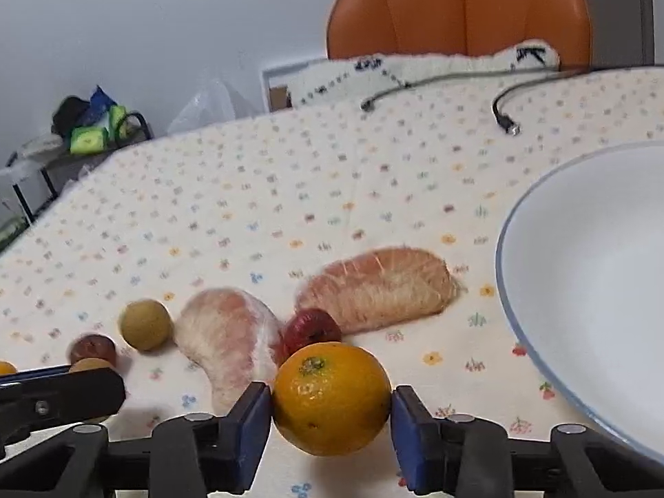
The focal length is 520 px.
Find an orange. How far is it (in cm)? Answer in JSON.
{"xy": [333, 399], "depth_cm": 12.8}
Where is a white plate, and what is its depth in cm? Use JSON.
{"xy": [538, 339], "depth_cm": 16.3}
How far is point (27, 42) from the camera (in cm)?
168.4
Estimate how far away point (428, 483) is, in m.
0.096
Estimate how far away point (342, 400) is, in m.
0.129
